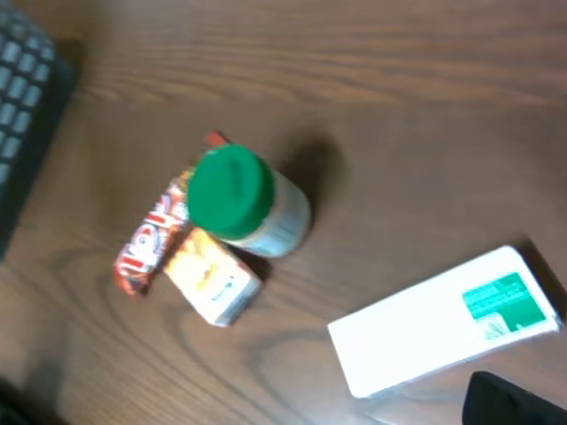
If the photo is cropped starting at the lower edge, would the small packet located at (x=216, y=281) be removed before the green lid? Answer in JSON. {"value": "yes"}
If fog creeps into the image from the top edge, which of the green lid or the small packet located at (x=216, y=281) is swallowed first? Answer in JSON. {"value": "the green lid"}
